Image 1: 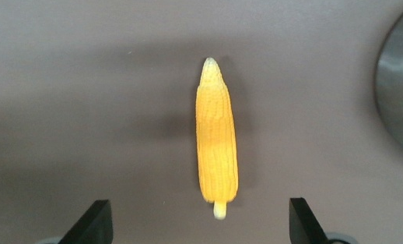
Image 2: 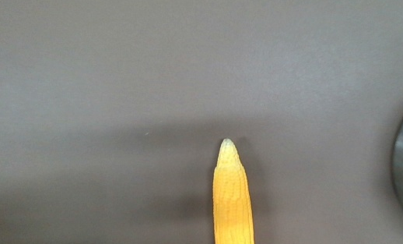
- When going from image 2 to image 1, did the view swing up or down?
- down
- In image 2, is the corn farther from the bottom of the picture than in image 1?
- no
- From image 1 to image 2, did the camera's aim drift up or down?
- up
